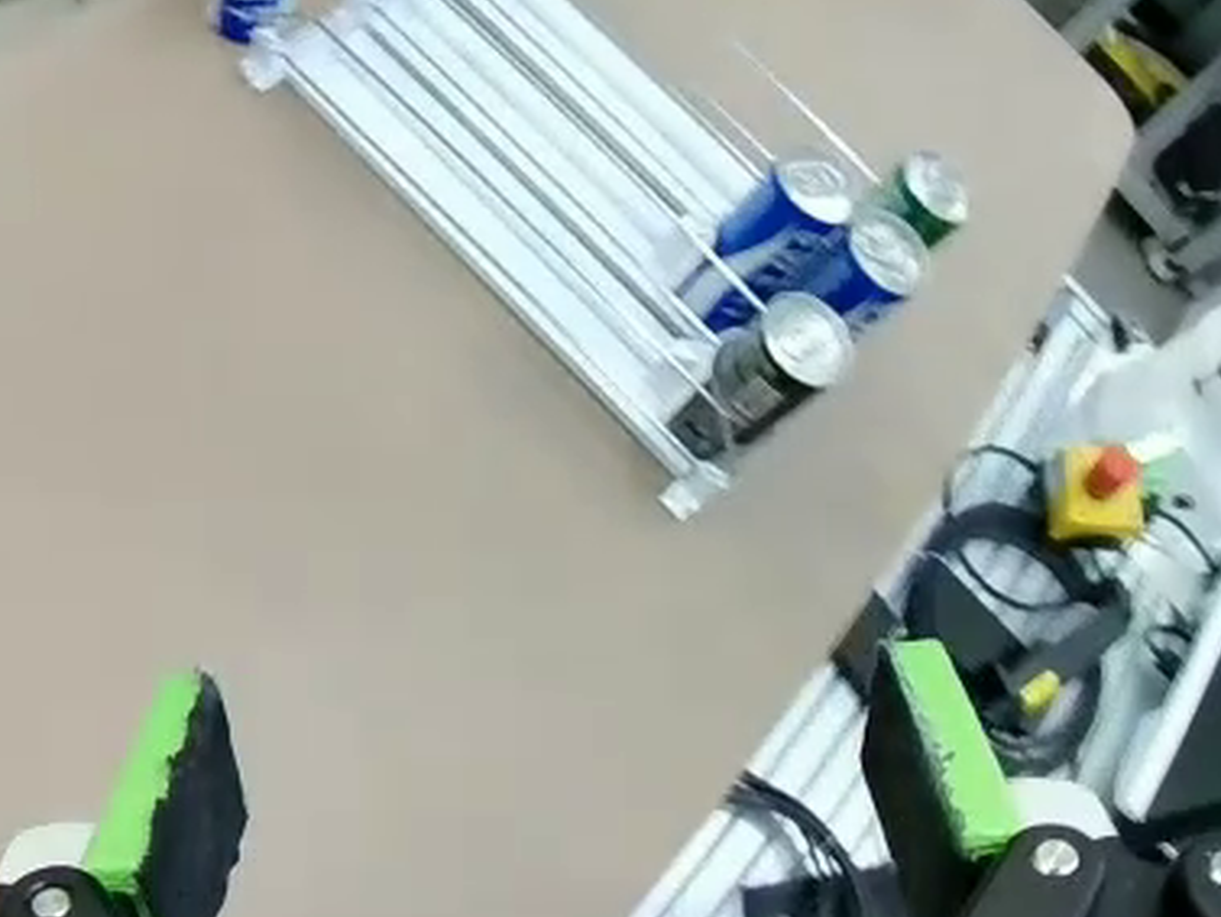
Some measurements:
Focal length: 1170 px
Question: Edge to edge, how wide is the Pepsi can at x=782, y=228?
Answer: 52 mm

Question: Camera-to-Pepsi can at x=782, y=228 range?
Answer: 615 mm

